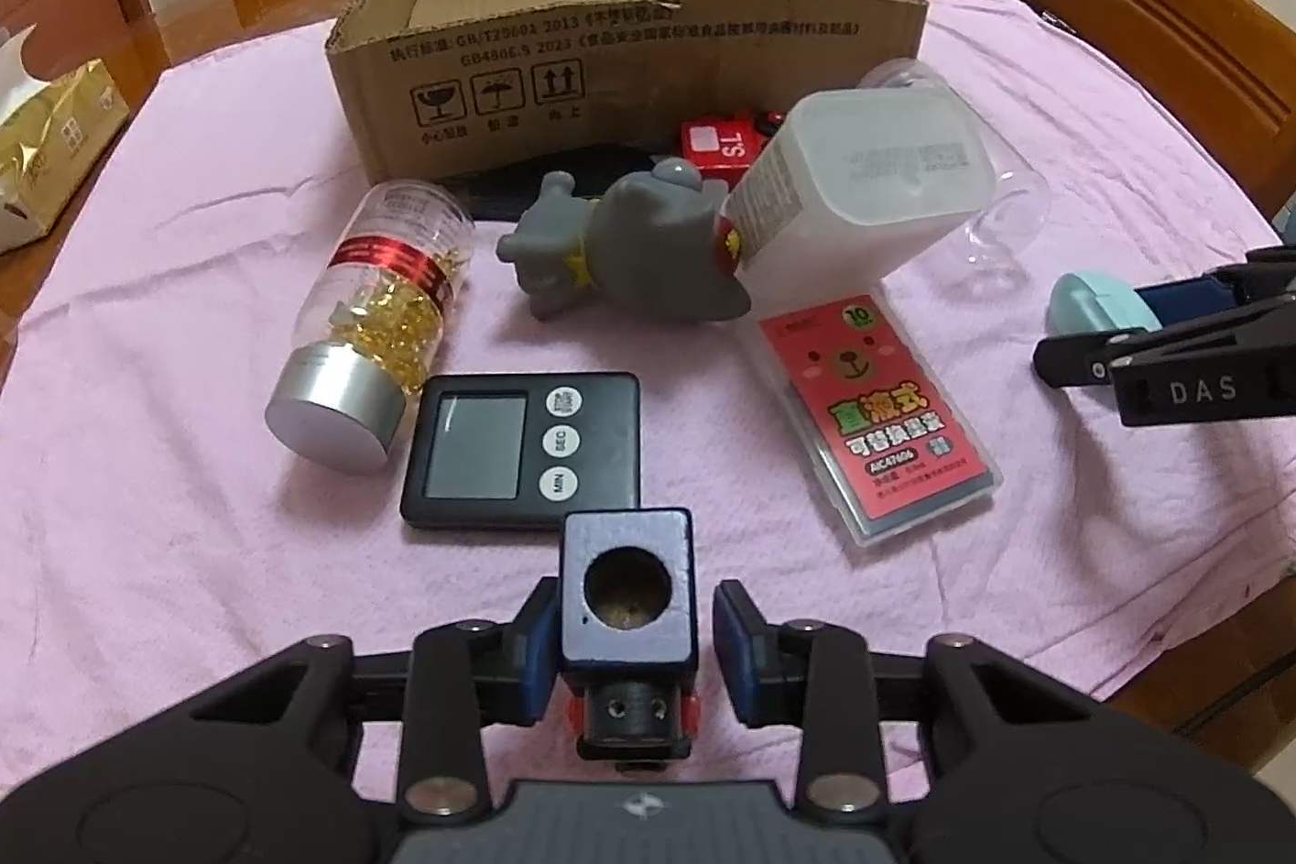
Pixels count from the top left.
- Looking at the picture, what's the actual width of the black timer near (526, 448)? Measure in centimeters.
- 6.7 cm
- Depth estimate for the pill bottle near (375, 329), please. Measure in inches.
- 7.1 in
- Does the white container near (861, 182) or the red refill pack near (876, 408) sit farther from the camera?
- the red refill pack
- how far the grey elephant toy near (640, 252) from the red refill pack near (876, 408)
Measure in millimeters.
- 85 mm
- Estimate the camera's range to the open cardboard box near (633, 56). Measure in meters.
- 0.238 m
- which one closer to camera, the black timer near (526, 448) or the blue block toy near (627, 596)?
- the blue block toy
